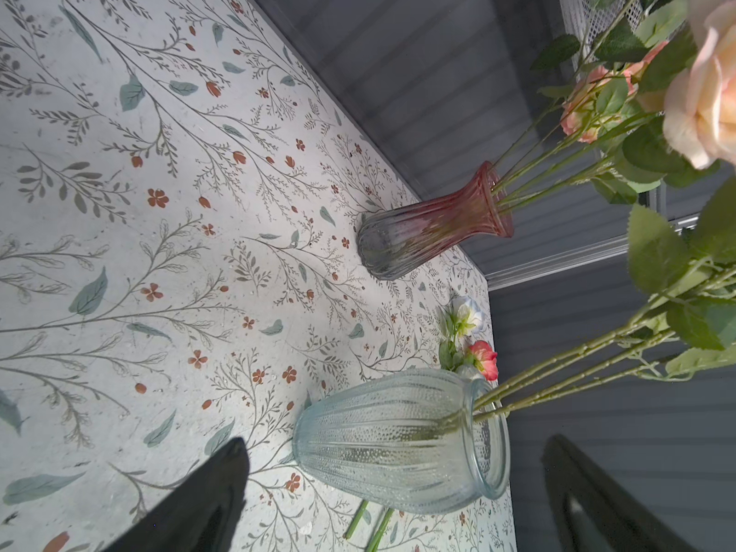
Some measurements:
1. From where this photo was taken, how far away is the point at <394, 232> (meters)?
About 0.445m from the camera.
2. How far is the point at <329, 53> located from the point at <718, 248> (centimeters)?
Looks like 56.7cm.
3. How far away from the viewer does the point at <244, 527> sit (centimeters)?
27.1cm or so.
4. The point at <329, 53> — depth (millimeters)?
It's 530mm away.
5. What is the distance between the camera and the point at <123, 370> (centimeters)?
Somewhere near 24.1cm.
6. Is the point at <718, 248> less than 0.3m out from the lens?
yep
